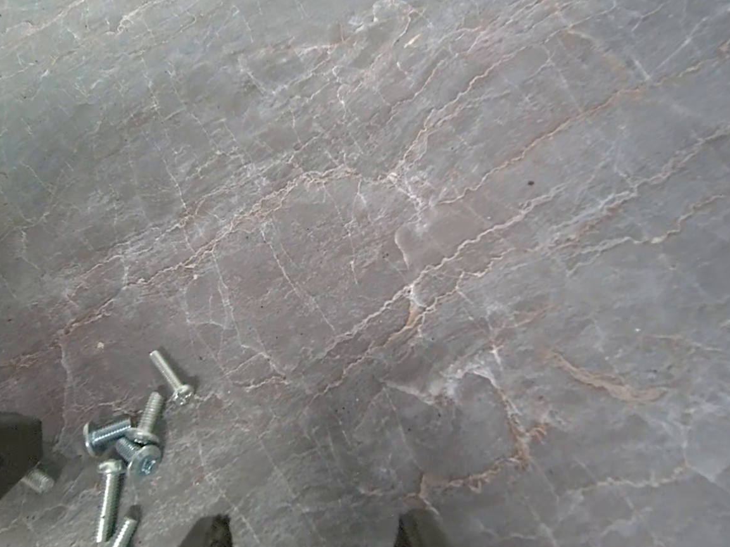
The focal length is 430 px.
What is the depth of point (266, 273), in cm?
16.2
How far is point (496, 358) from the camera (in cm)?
13.3
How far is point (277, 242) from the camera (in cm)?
16.5
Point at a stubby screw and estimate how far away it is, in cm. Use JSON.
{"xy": [180, 390], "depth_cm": 15.0}
